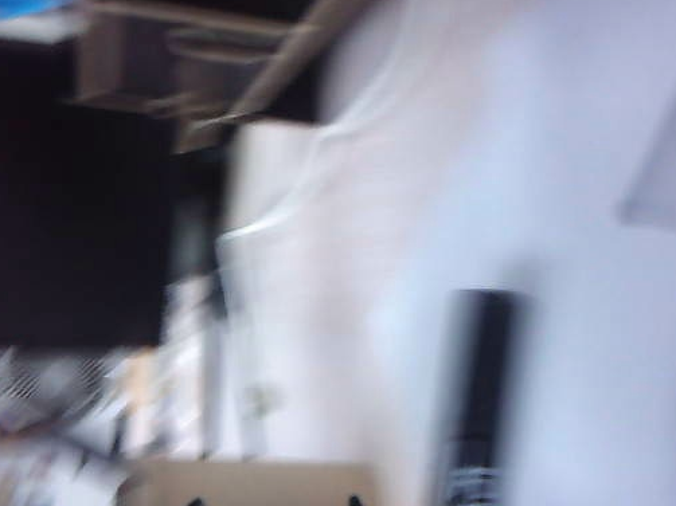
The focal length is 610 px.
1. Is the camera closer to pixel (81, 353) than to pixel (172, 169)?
no
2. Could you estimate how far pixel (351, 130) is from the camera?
319 mm
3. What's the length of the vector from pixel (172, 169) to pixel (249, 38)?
291 mm
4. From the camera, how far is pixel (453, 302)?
211 mm
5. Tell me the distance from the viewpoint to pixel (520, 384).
173 mm
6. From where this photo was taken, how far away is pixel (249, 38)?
202 mm
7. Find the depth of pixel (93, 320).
606 mm
